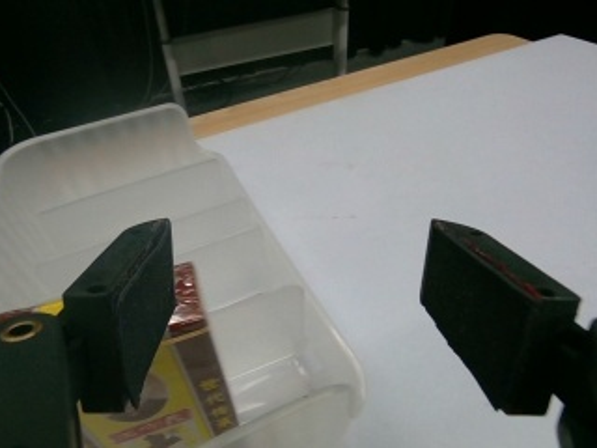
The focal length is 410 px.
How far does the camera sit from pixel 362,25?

204.4cm

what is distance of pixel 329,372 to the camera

20.6cm

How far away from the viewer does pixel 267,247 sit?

24.2cm

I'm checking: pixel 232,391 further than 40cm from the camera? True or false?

False

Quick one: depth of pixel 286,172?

37.3cm

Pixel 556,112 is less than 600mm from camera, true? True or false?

True

